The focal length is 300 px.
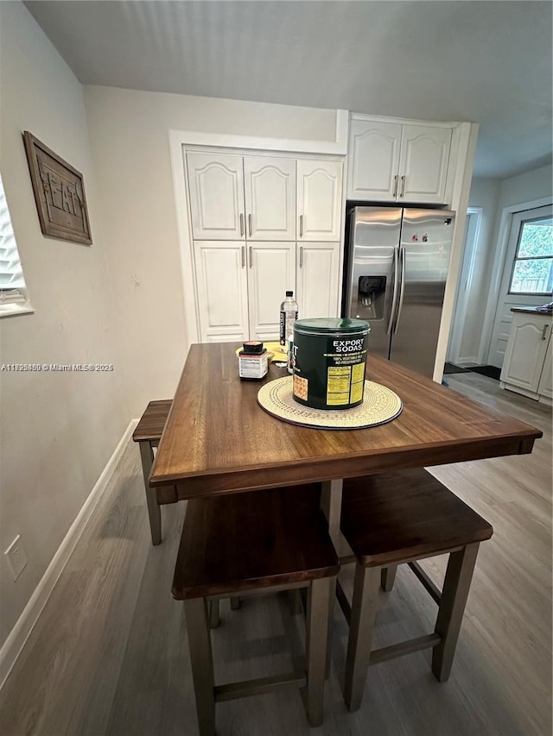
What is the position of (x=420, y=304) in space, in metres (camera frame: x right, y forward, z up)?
(1.33, 2.81, 0.59)

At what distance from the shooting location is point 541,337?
310 centimetres

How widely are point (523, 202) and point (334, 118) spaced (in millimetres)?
3038

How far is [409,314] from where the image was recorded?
2.79m

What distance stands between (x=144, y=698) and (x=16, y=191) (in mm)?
1937

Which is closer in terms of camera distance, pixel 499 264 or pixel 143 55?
pixel 143 55

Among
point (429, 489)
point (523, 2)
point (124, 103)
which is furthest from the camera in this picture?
point (124, 103)

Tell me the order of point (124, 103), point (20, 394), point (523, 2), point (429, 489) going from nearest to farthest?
point (429, 489) < point (20, 394) < point (523, 2) < point (124, 103)

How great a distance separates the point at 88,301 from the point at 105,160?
1.09 m

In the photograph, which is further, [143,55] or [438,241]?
[438,241]

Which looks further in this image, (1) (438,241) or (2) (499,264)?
(2) (499,264)

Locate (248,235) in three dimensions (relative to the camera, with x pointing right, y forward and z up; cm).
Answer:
(-22, 244, 106)

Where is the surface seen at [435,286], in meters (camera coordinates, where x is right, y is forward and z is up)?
(1.46, 2.81, 0.75)

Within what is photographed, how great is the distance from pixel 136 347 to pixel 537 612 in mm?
2804

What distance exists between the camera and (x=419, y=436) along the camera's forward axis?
0.67 metres

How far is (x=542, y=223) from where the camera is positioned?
3.75m

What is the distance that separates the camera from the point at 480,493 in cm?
187

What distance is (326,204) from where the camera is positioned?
251cm

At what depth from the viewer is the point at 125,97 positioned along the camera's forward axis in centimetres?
210

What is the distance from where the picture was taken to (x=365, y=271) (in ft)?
8.67

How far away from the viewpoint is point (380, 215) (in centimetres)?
253

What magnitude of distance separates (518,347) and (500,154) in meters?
2.08

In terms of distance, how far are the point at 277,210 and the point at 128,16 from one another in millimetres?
1287
